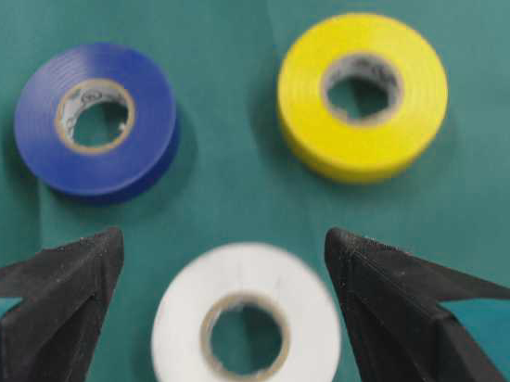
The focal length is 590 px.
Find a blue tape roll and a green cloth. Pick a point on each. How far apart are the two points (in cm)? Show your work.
Blue tape roll: pixel (86, 76), depth ≈ 27.5 cm
Green cloth: pixel (235, 185), depth ≈ 27.5 cm
Difference in the image plane ≈ 8.6 cm
Depth difference = 27.5 − 27.5 = 0.0 cm
Straight-line distance = √(difference in the image plane² + depth difference²) = √(8.6² + 0.0²) = 8.6 cm
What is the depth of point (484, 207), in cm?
26.2
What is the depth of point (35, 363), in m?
0.131
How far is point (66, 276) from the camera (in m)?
0.119
